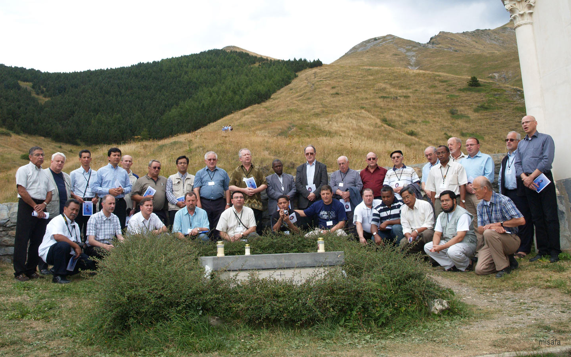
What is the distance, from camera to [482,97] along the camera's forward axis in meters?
37.9

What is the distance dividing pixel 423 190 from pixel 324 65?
61.3 metres

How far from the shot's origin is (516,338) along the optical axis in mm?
3266

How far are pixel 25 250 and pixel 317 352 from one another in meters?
5.19

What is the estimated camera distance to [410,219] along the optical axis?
6418mm

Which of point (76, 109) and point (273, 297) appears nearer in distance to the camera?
point (273, 297)

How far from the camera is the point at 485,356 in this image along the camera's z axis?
9.51 feet

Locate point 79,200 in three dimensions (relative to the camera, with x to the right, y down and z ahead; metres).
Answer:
(-3.72, 0.40, 6.98)

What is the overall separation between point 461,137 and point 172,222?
27.7 metres

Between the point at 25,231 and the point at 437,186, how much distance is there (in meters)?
6.78

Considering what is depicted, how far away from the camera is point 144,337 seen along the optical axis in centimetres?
342

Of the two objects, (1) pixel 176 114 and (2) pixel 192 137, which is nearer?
(2) pixel 192 137

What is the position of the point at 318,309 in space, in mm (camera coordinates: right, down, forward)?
(314, 1260, 3707)

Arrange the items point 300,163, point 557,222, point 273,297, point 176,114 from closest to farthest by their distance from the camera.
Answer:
1. point 273,297
2. point 557,222
3. point 300,163
4. point 176,114

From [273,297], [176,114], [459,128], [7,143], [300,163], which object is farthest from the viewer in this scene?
[176,114]

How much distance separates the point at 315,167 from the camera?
7.71 metres

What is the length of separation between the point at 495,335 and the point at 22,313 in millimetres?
4930

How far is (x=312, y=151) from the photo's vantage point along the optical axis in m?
7.71

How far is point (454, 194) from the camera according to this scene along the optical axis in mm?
6043

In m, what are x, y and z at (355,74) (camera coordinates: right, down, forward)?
(9.20, -13.63, 50.84)

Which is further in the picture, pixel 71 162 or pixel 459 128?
pixel 459 128

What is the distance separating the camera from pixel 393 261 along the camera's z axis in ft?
14.4

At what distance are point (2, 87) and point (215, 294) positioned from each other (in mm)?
80625
